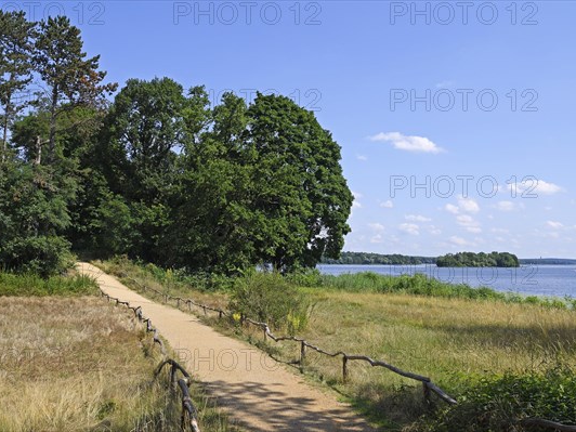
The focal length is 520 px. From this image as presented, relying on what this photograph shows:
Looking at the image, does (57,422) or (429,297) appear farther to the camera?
(429,297)

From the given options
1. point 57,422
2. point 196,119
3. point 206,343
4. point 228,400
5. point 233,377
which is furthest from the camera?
point 196,119

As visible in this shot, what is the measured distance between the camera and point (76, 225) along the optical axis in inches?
2037

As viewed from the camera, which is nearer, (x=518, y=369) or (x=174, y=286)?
(x=518, y=369)

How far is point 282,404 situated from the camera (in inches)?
344

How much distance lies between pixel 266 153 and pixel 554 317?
2967 centimetres

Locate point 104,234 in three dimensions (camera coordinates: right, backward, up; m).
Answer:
(-16.66, -46.88, -1.67)

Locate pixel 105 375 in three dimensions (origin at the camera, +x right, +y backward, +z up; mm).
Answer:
(-3911, -11069, -3409)

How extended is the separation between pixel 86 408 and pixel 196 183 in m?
33.5

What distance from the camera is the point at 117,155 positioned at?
170ft

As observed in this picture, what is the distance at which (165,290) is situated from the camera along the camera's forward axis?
106ft

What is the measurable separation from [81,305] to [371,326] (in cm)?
1372

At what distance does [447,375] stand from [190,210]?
1333 inches

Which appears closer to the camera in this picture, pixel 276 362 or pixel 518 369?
pixel 518 369

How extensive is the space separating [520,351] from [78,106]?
29.7m

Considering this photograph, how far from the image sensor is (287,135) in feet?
151

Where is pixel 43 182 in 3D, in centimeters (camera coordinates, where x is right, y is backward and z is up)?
(-1478, -3119, 203)

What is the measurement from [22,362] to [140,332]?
4240mm

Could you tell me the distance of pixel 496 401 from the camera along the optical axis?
5.89 metres

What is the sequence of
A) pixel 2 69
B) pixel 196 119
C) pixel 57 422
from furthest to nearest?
1. pixel 196 119
2. pixel 2 69
3. pixel 57 422

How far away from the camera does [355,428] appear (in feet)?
24.5

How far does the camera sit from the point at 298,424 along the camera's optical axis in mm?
7586

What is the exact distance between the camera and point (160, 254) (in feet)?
148
